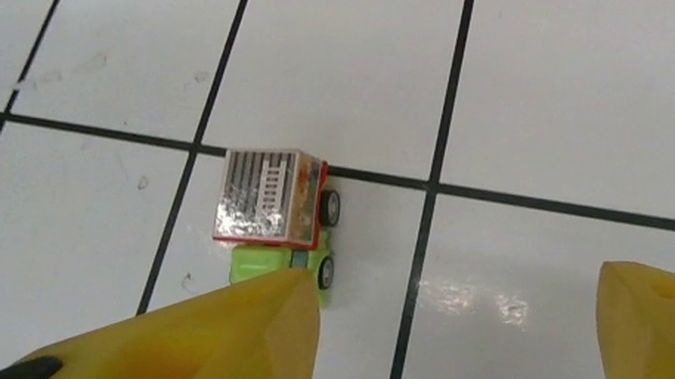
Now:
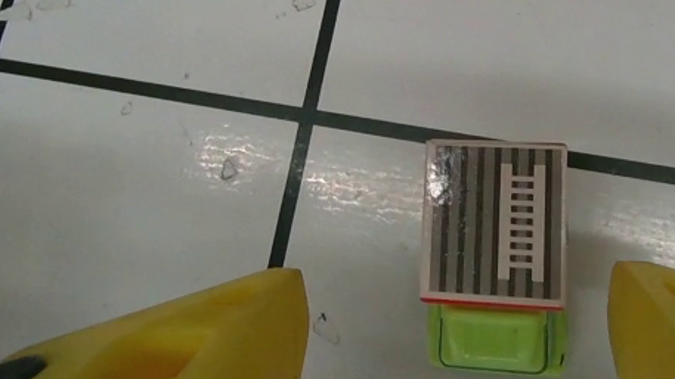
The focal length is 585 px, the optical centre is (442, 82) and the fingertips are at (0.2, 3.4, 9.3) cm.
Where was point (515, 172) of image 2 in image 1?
[270, 165]
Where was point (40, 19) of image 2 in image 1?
[40, 88]
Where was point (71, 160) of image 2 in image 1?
[47, 179]
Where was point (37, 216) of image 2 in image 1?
[20, 216]
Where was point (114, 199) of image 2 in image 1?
[70, 204]
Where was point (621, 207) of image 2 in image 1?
[377, 204]
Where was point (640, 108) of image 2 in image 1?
[394, 139]
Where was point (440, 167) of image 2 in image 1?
[231, 163]
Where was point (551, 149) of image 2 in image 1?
[291, 153]
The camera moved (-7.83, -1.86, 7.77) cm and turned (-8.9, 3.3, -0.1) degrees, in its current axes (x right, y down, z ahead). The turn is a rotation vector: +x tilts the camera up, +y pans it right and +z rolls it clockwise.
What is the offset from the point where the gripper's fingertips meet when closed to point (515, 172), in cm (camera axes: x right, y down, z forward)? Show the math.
In image 1: (270, 165)
Lens distortion: small
Corrected for the turn = (270, 165) rotated by (8.9, -3.3, 0.1) degrees = (235, 74)
Shift in x = 235 − 515 = -280 px
Pixels from centre = 235 − 442 = -207 px
Depth = (focal length × move right − pixels from centre × move ahead) ÷ shift = (585 × (-7.83) − (-207) × 7.77) ÷ (-280) = (-4580.55 − (-1608.39)) ÷ (-280) = -2972.16 ÷ (-280) = 10.6 cm
Right of the camera = (x − centre x) × depth ÷ focal length = (515 − 442) × 10.6 ÷ 585 = 1.3 cm
Down from the camera = (y − centre y) × depth ÷ focal length = (172 − 82) × 10.6 ÷ 585 = 1.6 cm
From the fingertips = (right, down, depth) − fingertips = (1.3, 1.6, 10.6) − (0.2, 3.4, 9.3) = (1.1, -1.8, 1.3) cm
Between the fingers? no
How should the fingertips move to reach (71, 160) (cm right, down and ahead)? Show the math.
In image 1: (47, 179)
Lens distortion: small
Corrected for the turn = (47, 179) rotated by (8.9, -3.3, 0.1) degrees = (2, 89)
Shift in y = 89 − 160 = -71 px
Pixels from centre = 89 − 82 = 7 px
Depth = (focal length × move down − pixels from centre × move ahead) ÷ shift = (585 × (-1.86) − 7 × 7.77) ÷ (-71) = (-1088.1 − 54.39) ÷ (-71) = -1142.49 ÷ (-71) = 16.1 cm
Right of the camera = (x − centre x) × depth ÷ focal length = (71 − 442) × 16.1 ÷ 585 = -10.2 cm
Down from the camera = (y − centre y) × depth ÷ focal length = (160 − 82) × 16.1 ÷ 585 = 2.1 cm
From the fingertips = (right, down, depth) − fingertips = (-10.2, 2.1, 16.1) − (0.2, 3.4, 9.3) = (-10.4, -1.3, 6.8) cm
Between the fingers? no
